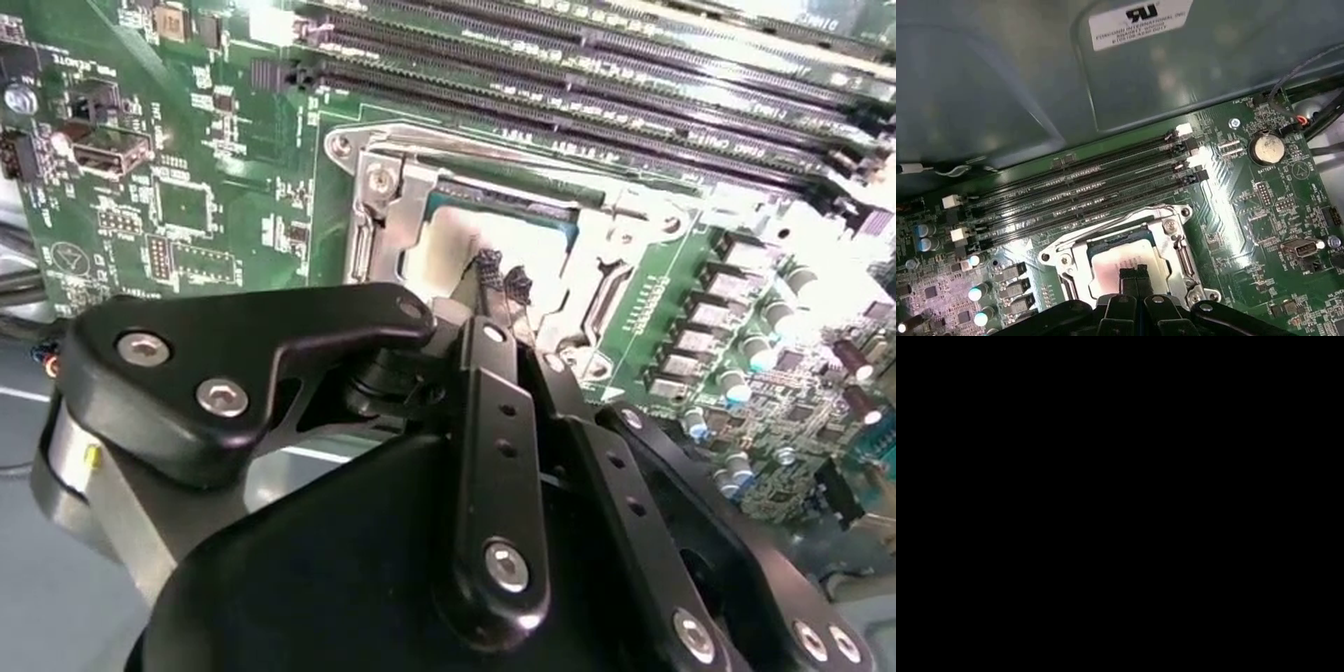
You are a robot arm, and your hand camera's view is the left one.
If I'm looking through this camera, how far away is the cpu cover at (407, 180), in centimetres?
Looking through the camera, the cpu cover at (407, 180) is about 14.9 centimetres away.

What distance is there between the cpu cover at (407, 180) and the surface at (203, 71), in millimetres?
A string stretched from the cpu cover at (407, 180) to the surface at (203, 71) would measure 59 millimetres.

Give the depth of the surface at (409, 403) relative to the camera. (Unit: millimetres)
From the lens, the surface at (409, 403) is about 113 millimetres away.

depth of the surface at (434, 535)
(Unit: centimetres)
Along the camera's viewing axis, the surface at (434, 535) is 7.0 centimetres out.

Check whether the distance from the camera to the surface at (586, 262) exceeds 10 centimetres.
Yes.

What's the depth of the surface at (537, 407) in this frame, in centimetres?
From the lens, the surface at (537, 407) is about 11.1 centimetres away.

